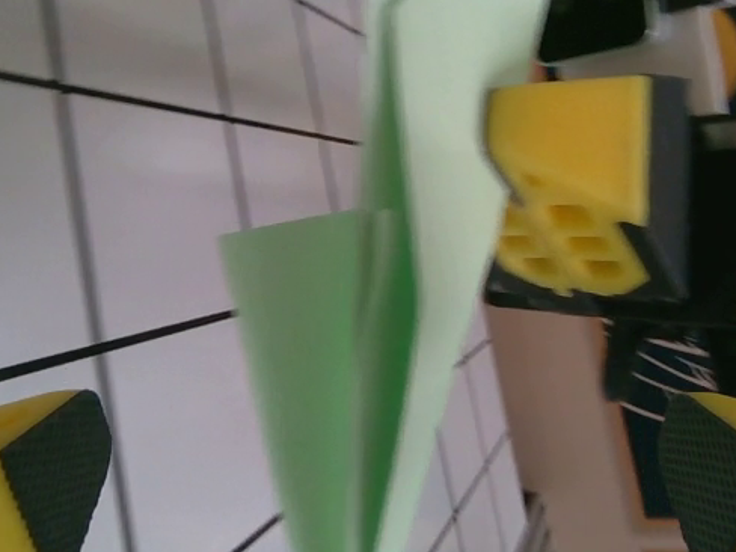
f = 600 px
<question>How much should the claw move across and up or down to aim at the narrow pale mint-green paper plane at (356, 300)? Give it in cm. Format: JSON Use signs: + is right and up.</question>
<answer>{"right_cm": -0.5, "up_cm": 1.0}</answer>
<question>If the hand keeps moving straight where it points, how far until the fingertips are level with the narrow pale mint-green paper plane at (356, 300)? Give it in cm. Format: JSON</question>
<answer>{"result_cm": 1.8}</answer>
